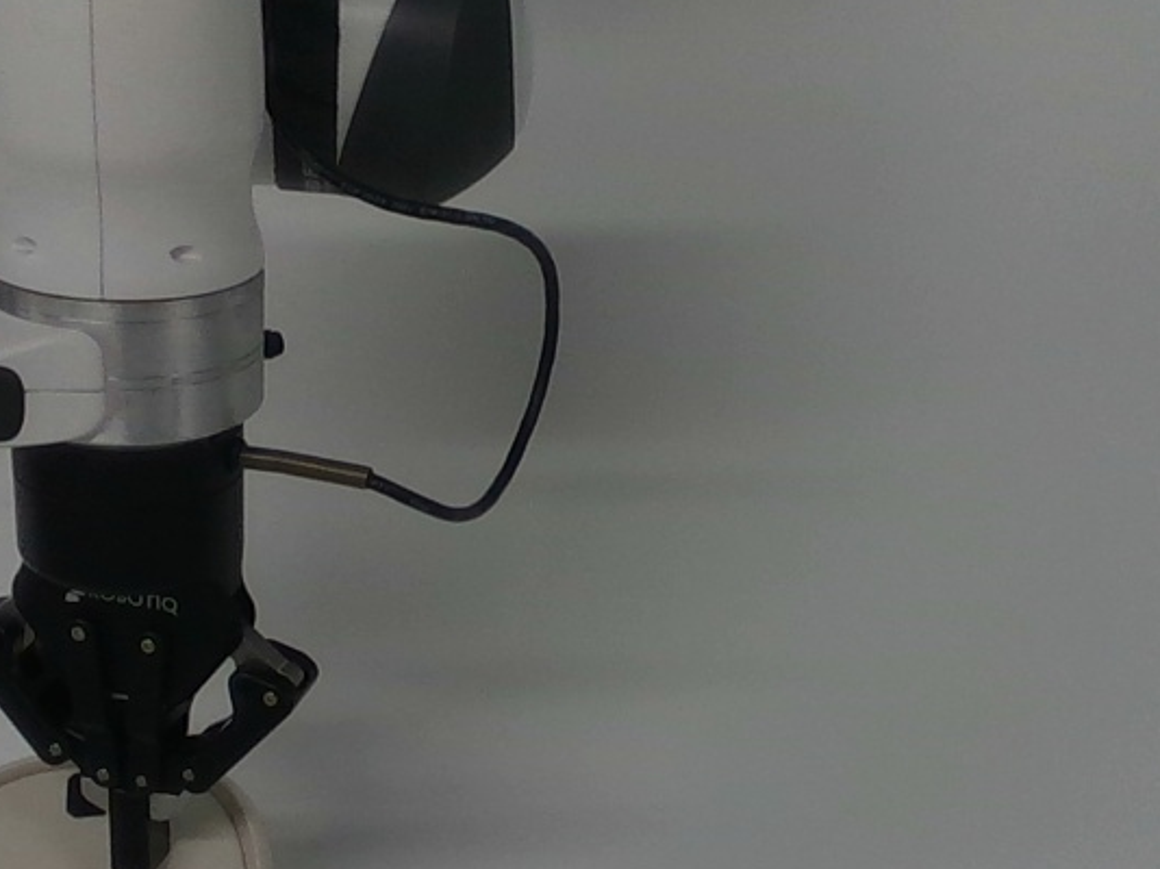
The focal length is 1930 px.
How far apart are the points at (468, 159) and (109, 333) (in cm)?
15.1
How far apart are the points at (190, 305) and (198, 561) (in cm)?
8.9
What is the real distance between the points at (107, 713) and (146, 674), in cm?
2.7
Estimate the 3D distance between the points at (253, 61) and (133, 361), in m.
0.095
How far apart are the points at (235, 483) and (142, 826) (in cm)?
13.7
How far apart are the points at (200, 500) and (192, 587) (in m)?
0.030
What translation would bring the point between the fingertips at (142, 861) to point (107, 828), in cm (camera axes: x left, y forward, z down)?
1.0, -1.1, -1.3
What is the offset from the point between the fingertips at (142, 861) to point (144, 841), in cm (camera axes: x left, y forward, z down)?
-0.4, -1.8, -1.0
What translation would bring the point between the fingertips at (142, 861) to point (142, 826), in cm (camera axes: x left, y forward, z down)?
-0.4, -2.1, -1.5
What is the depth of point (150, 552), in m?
0.615
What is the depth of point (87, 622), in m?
0.651
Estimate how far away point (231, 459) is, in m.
0.633
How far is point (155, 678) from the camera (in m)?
0.649
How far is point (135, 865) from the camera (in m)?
0.696
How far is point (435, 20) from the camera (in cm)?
62.2
